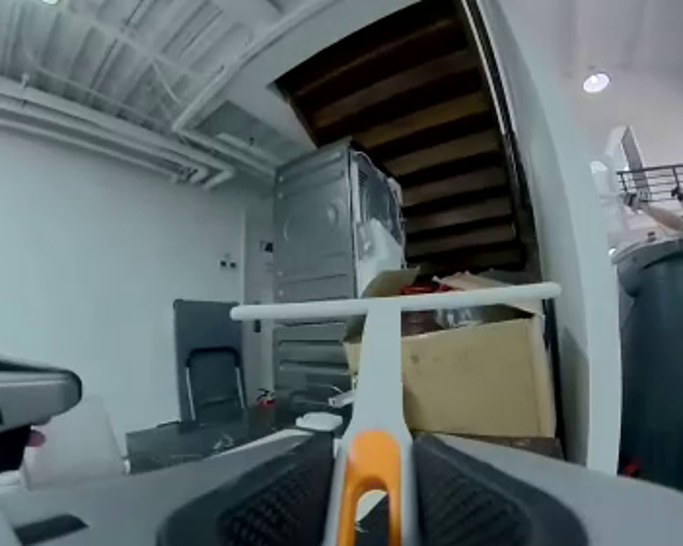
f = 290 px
(1) Quick one: the spot at (158,243) nearer the lens than the spot at (434,385)? (yes/no)
Solution: no
(2) How far does the camera sit from the spot at (104,306)? I need it in m.
Solution: 1.91
(3) Tell me which of the spot at (172,179) and the spot at (458,98) sits nearer to the lens.
Solution: spot at (458,98)
(4) How far off is the spot at (372,191) from whoever took this picture? I need it in m.
Solution: 1.39
